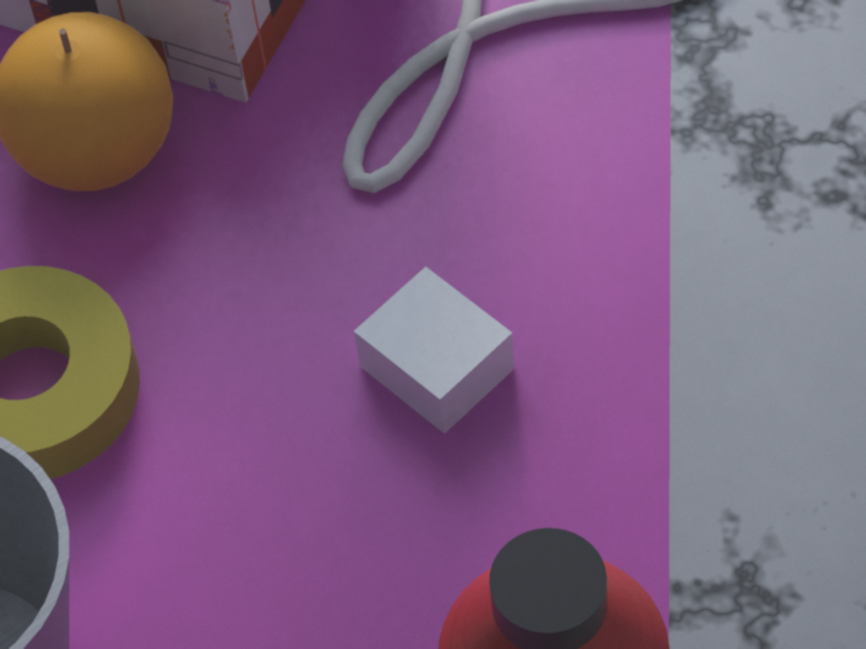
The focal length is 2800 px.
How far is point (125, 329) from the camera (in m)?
0.904
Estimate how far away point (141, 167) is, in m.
0.942
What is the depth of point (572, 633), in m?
0.705
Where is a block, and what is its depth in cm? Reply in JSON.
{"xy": [435, 349], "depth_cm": 88.9}
